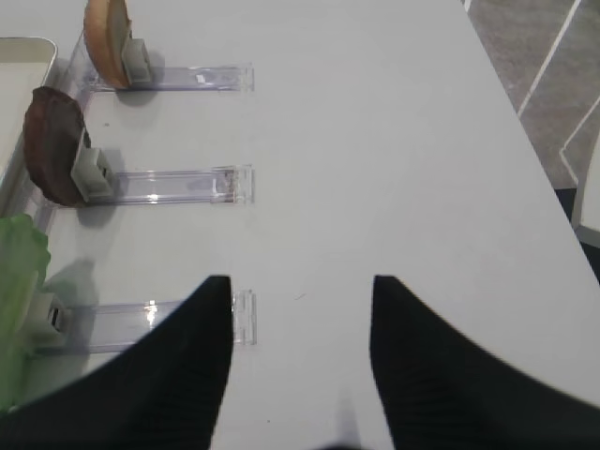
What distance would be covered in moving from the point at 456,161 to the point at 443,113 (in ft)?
0.22

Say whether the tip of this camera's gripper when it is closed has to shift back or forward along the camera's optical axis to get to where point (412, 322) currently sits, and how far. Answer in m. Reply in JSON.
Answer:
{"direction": "back", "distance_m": 0.030}

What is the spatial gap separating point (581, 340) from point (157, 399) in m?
0.36

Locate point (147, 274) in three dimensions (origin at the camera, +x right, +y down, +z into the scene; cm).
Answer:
(-11.8, 4.8, 35.0)

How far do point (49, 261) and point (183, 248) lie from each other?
93 millimetres

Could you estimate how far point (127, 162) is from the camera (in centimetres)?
41.5

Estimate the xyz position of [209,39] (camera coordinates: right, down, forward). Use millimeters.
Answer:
(-108, -199, 535)

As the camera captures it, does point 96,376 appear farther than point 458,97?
No

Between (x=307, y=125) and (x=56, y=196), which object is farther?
(x=307, y=125)

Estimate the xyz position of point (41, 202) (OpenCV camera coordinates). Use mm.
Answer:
(-218, -7, 385)

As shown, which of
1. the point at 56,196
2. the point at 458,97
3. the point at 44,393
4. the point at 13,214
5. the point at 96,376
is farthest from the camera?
the point at 458,97

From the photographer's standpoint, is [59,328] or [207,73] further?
[207,73]

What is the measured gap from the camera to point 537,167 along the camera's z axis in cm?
43.9

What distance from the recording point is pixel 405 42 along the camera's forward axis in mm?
553

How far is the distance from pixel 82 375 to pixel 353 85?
1.217ft

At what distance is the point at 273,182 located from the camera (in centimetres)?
41.1

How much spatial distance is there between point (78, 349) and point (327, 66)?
0.38 meters

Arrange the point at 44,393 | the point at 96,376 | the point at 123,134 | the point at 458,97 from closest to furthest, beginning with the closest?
1. the point at 96,376
2. the point at 44,393
3. the point at 123,134
4. the point at 458,97

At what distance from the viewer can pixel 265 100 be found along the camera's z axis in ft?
1.56

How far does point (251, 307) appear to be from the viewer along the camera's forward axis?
339 mm

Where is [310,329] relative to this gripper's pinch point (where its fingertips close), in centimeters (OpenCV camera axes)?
(0.6, 6.1, 20.9)

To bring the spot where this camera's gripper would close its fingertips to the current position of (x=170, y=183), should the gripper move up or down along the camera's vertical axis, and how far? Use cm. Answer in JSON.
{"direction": "up", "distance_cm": 4.9}

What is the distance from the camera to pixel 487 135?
1.516 feet

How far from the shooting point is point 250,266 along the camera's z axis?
1.177 ft

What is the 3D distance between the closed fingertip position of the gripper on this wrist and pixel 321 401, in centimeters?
20.6

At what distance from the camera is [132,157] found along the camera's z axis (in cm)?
41.9

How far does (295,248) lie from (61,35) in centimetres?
38.2
